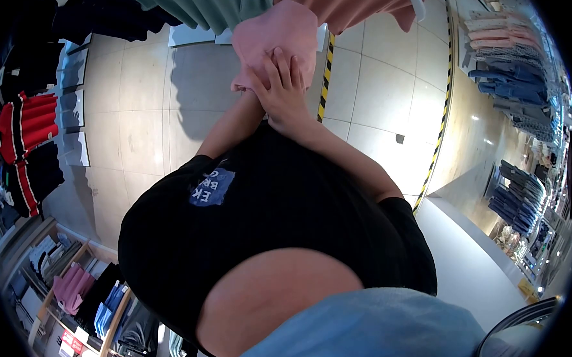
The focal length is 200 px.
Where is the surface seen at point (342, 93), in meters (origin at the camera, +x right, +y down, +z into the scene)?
(0.411, -0.620, 1.307)

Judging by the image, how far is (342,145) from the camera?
0.39 m

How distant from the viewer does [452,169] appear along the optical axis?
4.820 ft

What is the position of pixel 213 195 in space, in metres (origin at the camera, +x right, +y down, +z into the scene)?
(-0.090, 0.021, 0.237)

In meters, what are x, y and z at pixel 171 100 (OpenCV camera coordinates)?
(-0.809, -0.557, 1.164)

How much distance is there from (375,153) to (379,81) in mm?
590

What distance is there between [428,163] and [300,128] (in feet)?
5.91

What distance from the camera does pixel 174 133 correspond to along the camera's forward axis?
1284mm

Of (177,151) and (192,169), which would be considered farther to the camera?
(177,151)

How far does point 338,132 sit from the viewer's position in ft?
4.69

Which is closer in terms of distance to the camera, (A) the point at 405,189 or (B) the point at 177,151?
(B) the point at 177,151

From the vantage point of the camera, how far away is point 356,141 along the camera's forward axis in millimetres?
1492

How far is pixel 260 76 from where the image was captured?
13.37 inches

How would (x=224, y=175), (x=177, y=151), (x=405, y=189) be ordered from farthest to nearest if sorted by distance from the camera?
(x=405, y=189) > (x=177, y=151) > (x=224, y=175)

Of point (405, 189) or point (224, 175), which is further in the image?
point (405, 189)

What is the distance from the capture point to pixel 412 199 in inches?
64.20

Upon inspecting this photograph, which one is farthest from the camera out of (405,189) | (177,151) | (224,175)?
(405,189)

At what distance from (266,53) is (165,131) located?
1.29m

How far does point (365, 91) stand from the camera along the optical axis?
131.5cm

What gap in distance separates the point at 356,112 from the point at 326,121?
0.850 feet

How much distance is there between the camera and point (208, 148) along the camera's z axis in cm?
37.3

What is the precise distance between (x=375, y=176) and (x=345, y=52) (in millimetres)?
1227

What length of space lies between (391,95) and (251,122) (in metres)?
1.43
